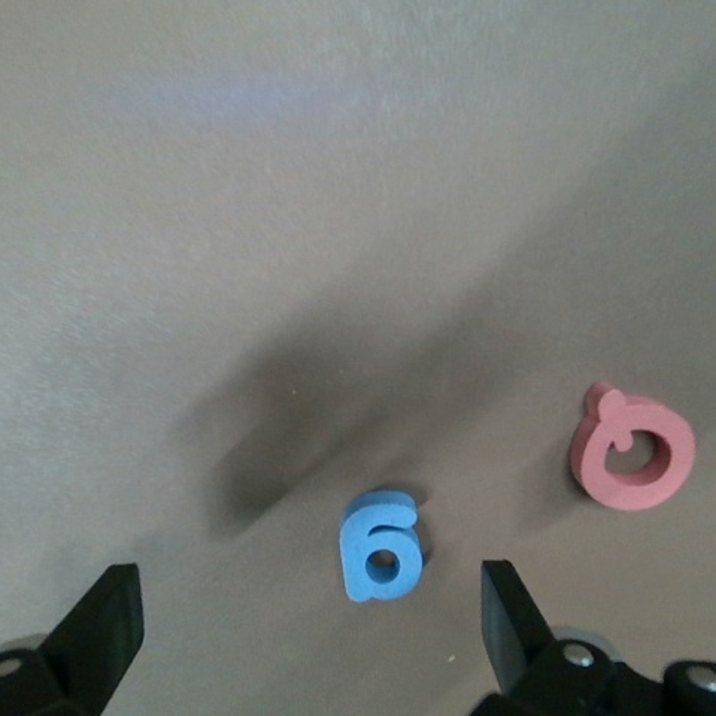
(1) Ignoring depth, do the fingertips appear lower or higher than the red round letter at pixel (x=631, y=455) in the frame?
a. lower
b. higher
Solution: a
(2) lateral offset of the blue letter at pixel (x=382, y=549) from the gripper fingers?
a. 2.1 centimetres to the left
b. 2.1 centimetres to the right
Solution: b
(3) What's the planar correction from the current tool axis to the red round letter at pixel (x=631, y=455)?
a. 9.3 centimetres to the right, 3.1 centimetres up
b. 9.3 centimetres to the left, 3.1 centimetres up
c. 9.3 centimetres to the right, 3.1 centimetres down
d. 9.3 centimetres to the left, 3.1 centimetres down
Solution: a
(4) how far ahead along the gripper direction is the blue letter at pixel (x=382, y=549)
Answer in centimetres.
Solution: 1.2 centimetres
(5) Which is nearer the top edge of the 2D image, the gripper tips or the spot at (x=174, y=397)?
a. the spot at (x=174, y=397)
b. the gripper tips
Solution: a
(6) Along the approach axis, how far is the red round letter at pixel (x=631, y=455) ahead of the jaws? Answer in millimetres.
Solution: 7 millimetres
